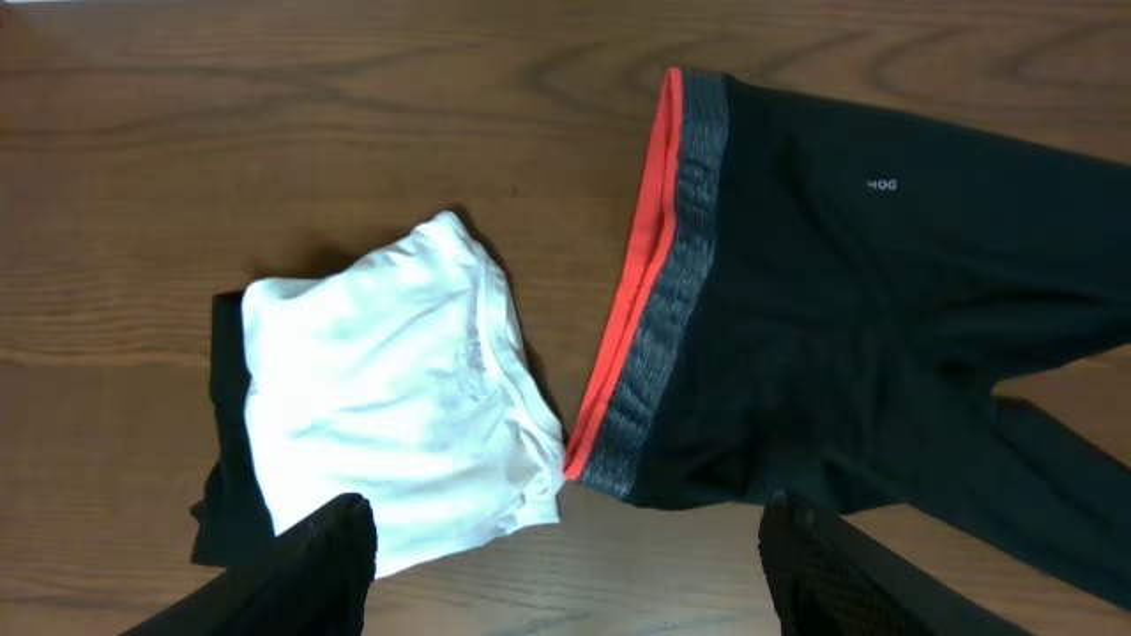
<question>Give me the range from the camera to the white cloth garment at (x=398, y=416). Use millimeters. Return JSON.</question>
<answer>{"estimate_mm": 386}</answer>
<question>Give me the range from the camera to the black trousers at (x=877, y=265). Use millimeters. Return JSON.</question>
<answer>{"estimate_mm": 448}</answer>
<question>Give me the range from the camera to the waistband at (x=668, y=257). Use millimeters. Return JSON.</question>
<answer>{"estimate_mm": 447}</answer>
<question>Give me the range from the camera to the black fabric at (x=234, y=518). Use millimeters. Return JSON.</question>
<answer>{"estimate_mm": 397}</answer>
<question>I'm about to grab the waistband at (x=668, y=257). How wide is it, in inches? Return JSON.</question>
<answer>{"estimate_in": 2.4}</answer>
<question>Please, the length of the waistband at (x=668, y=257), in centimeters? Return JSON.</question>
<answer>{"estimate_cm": 33.9}</answer>
